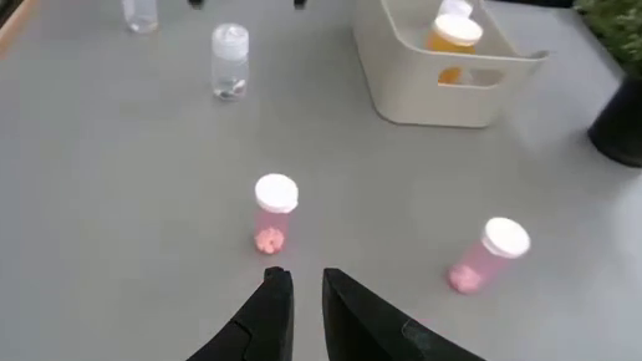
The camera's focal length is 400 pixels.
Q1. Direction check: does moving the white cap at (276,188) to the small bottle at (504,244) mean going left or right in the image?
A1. right

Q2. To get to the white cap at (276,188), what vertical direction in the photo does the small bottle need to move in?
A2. up

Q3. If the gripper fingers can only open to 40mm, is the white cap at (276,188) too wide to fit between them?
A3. No

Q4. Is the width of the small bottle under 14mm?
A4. No

